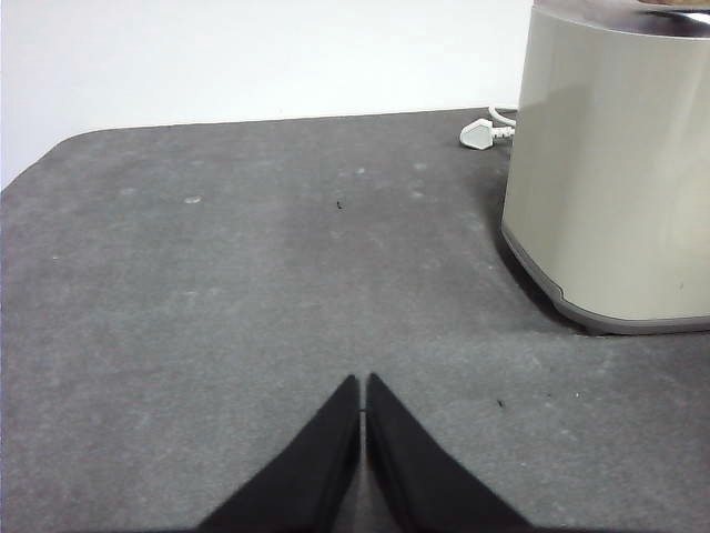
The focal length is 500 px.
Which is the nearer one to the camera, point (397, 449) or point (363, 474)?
point (397, 449)

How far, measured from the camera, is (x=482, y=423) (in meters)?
0.260

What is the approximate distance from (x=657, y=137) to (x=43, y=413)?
1.118ft

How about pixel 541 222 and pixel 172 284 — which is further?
pixel 172 284

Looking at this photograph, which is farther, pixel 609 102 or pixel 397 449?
pixel 609 102

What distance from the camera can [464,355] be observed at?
30.2 cm

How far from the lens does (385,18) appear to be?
66.0 centimetres

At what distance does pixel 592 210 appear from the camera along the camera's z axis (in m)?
0.270

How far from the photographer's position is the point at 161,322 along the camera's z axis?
337mm

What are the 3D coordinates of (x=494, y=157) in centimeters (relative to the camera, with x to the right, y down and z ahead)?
(14.7, -12.4, 56.8)

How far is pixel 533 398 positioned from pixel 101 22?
2.157 feet

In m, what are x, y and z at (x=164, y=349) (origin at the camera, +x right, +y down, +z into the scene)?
(-0.124, 0.051, 0.315)

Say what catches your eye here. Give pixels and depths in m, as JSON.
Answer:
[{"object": "toaster", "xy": [615, 167], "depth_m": 0.252}]

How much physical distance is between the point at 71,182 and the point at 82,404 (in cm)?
34.7

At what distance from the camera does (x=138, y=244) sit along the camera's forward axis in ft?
1.397

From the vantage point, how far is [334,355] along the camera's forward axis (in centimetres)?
30.5

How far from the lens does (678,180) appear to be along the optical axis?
0.241 m
